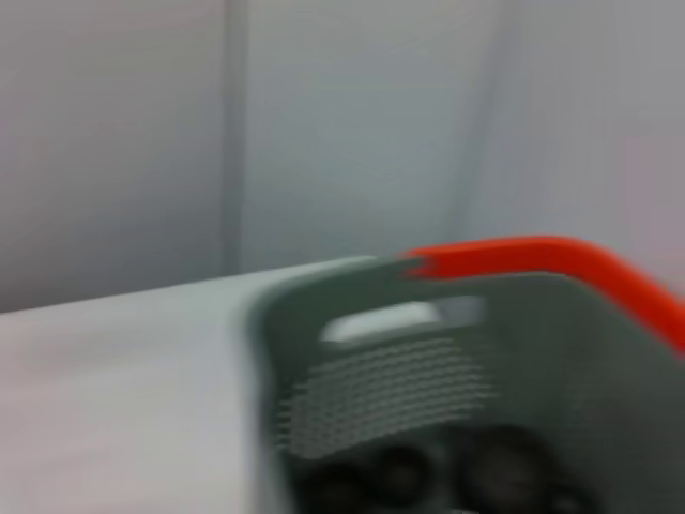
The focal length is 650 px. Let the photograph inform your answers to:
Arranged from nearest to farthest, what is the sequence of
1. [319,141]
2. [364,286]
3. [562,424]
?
[364,286] → [562,424] → [319,141]

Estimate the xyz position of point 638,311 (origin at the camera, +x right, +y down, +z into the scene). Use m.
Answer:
(0.190, 0.033, 0.430)

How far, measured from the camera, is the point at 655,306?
1.376ft

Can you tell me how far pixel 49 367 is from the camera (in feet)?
1.866

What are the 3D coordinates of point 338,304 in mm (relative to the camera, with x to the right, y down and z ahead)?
(-6, 28, 415)

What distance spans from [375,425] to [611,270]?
0.208 meters

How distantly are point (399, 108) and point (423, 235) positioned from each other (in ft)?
0.654

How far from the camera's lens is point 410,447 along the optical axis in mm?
507

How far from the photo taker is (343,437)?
494mm

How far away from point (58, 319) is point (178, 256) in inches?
7.57

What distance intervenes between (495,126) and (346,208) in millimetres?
211

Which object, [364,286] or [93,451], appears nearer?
[364,286]

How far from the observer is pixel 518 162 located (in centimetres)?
75.6

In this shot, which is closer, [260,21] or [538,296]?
[538,296]

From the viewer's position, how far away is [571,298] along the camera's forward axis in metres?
0.455

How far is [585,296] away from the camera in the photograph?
45.0 centimetres

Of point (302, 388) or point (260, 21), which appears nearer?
point (302, 388)

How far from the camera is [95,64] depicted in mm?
638

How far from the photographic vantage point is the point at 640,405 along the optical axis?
0.429 m

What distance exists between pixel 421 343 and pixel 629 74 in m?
0.313

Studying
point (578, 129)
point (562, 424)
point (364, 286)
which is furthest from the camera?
point (578, 129)

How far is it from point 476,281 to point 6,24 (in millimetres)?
479

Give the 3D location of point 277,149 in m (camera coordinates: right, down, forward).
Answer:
(-0.083, -0.131, 0.762)
